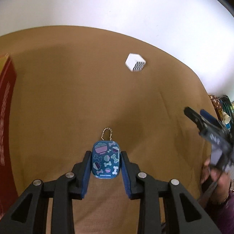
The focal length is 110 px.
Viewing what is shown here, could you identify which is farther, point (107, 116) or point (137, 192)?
point (107, 116)

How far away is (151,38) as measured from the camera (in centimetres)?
33.9

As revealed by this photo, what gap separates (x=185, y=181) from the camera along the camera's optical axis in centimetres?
16.7

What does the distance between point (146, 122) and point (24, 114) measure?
0.671ft

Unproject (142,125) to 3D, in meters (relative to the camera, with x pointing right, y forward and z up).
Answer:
(0.045, 0.188, -0.014)

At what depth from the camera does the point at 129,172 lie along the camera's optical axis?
82 millimetres

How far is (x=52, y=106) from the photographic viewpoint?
14.9 cm

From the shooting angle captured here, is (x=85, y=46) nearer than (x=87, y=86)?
No

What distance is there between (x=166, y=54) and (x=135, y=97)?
0.376 metres

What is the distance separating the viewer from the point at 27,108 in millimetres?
132

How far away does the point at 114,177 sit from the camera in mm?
95

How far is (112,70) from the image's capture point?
23.4cm

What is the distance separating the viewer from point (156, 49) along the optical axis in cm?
39.3

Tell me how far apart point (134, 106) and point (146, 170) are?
0.370 ft

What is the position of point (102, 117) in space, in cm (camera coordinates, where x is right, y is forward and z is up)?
(-2.2, 17.0, -0.1)

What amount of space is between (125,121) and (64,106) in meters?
0.099

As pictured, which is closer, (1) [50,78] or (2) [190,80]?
(1) [50,78]
